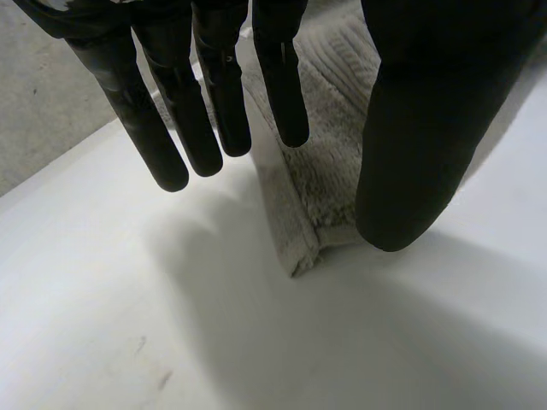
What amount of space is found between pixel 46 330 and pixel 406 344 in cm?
17.5

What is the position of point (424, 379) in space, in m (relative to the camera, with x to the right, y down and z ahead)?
(0.035, 0.041, 0.079)

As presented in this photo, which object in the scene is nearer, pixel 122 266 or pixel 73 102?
pixel 122 266

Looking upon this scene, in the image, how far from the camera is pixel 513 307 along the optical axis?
0.08m

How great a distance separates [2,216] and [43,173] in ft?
0.39

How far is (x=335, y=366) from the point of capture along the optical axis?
0.294 feet

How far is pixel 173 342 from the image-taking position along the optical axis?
124 millimetres

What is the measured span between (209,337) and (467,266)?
8.6cm

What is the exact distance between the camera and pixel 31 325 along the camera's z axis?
0.597 ft

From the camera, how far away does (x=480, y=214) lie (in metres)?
0.10

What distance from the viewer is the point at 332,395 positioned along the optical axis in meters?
0.08

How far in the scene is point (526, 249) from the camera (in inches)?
3.53

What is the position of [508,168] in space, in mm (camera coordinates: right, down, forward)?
(79, -13, 112)

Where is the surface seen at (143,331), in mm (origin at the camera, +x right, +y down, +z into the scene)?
(-53, 51, 136)

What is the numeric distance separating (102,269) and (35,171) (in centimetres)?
49.3

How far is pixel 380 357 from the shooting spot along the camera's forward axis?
8.6 centimetres

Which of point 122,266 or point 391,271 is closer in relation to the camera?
point 391,271

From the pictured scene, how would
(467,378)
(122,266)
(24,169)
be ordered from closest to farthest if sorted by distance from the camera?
1. (467,378)
2. (122,266)
3. (24,169)

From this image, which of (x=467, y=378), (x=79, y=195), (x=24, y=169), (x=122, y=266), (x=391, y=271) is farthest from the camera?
(x=24, y=169)

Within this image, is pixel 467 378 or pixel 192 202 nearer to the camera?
pixel 467 378

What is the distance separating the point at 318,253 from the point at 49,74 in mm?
618

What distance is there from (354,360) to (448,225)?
0.171ft

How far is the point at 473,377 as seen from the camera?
0.07 metres
